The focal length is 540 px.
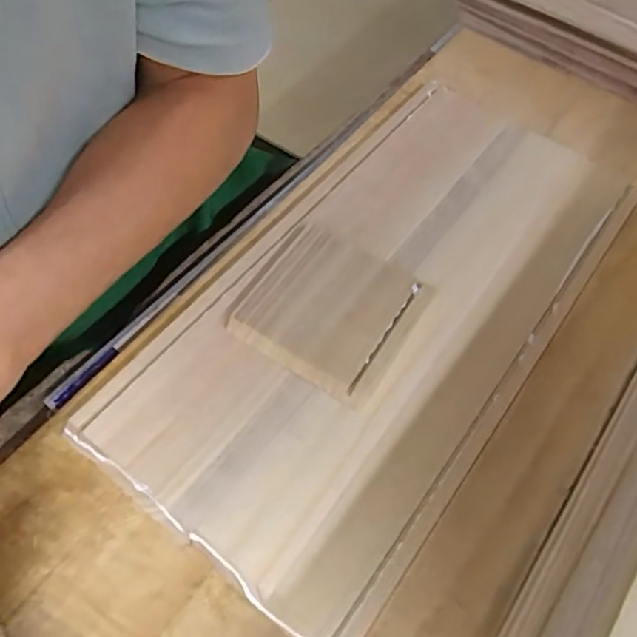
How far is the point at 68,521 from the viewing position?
0.940 ft

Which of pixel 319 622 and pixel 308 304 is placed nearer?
pixel 319 622

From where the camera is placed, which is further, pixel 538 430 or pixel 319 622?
pixel 538 430

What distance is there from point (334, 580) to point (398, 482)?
0.06m

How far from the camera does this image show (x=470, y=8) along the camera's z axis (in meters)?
0.51

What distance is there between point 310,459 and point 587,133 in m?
0.37

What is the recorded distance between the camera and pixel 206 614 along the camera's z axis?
0.874 ft

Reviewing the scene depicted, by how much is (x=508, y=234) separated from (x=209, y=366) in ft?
0.75

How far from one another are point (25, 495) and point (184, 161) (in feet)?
0.66

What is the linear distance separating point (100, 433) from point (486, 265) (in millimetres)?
262

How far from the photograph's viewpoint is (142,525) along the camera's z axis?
0.28 m

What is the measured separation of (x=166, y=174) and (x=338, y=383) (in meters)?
0.15

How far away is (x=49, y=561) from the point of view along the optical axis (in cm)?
27.5

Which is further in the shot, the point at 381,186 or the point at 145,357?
the point at 381,186

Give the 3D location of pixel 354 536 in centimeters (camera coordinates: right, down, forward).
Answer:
(1.9, 11.2, 27.8)

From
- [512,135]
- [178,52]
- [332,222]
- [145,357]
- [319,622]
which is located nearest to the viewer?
[319,622]

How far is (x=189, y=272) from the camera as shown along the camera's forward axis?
37.5 cm

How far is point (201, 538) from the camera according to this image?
0.907 feet

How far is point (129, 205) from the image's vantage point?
29.5 cm

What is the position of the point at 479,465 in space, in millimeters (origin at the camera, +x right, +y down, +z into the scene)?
(91, 83, 306)

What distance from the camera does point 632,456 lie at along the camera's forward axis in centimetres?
26.4

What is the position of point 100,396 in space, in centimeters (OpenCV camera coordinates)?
(-12.3, 4.4, 31.0)

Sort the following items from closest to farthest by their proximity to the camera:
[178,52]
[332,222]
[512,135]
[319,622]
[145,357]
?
1. [319,622]
2. [178,52]
3. [145,357]
4. [332,222]
5. [512,135]
